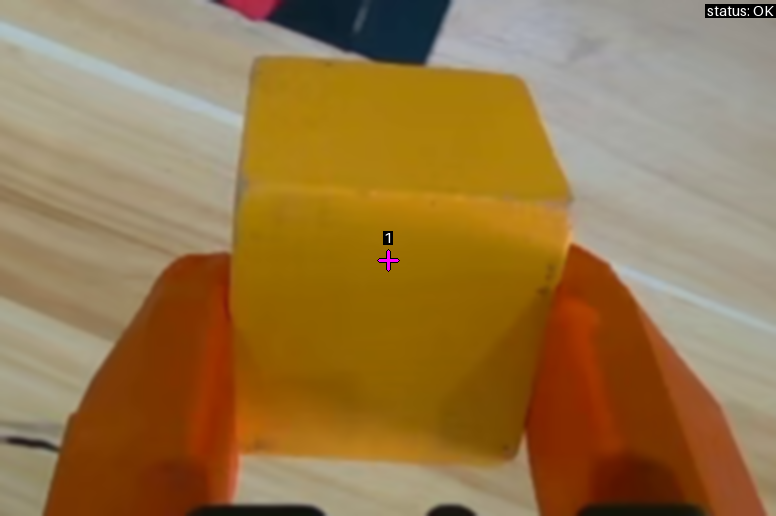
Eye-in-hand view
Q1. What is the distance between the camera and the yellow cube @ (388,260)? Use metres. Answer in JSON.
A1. {"result_m": 0.122}

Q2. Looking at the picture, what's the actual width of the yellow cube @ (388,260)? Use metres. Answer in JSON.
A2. {"result_m": 0.039}

